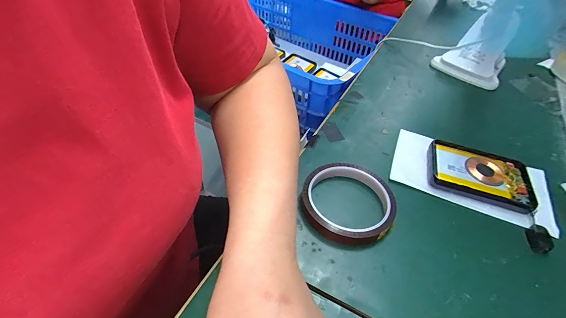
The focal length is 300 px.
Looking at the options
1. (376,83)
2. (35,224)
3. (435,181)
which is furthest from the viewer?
(376,83)

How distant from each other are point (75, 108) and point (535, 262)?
1.260 feet

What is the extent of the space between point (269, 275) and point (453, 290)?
6.92 inches

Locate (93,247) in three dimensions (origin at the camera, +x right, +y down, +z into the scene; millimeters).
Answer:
(-105, 49, 166)

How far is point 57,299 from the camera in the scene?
0.15 metres

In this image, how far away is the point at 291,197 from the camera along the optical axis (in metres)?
0.24

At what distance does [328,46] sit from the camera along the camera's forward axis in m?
0.95

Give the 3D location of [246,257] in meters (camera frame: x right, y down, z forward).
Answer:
(-0.023, 0.062, 0.188)

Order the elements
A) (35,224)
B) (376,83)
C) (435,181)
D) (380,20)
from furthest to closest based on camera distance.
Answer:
(380,20), (376,83), (435,181), (35,224)

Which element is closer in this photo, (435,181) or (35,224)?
(35,224)

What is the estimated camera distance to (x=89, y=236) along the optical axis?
0.536 ft

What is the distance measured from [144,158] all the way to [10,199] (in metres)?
0.06

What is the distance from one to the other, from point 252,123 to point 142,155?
0.365 ft

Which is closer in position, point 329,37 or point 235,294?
point 235,294

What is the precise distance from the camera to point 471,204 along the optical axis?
12.70 inches

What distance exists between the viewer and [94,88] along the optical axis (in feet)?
0.50

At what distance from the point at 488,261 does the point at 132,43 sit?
33.5 centimetres

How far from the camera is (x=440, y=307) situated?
0.804ft

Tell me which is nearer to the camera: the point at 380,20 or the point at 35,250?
the point at 35,250

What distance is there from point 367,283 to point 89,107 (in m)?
0.24

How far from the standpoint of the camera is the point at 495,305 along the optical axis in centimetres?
24.8

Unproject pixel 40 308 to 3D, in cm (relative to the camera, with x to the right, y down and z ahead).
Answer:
(-12.2, 7.5, 15.0)

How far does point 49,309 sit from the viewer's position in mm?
153
